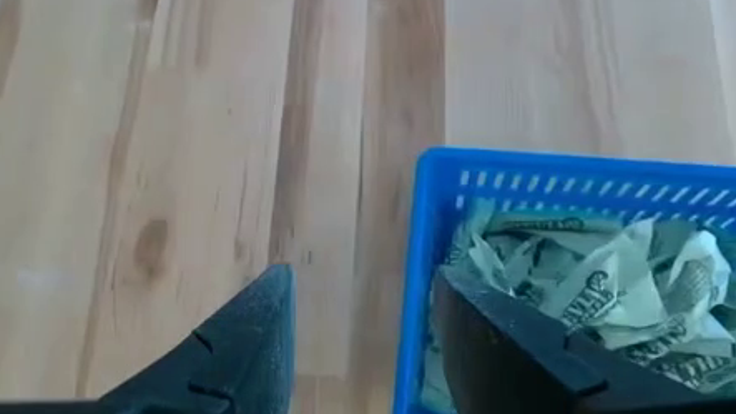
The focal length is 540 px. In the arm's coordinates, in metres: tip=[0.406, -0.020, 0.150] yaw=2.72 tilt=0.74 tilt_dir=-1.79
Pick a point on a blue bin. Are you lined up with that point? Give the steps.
Blue bin: pixel (733, 198)
Spot straight below the gripper: (402, 342)
Offset right in the picture ≈ 0.133 m
Offset up in the picture ≈ 0.053 m
Picture right, in the arm's axes = (cos(yaw), sin(yaw)) = (cos(2.72), sin(2.72)) = (-0.912, 0.409)
Picture up, in the arm's axes = (-sin(yaw), cos(yaw)) = (-0.409, -0.912)
Move = offset right * picture right + offset up * picture up = 0.133 * (-0.912, 0.409) + 0.053 * (-0.409, -0.912) = (-0.143, 0.006) m
Goal = tip + move = (0.406, -0.020) + (-0.143, 0.006) = (0.263, -0.014) m
Length of the move = sqrt((-0.143)^2 + 0.006^2) = 0.143 m
Lined up (within 0.02 m)? 0.143 >= 0.02, so no
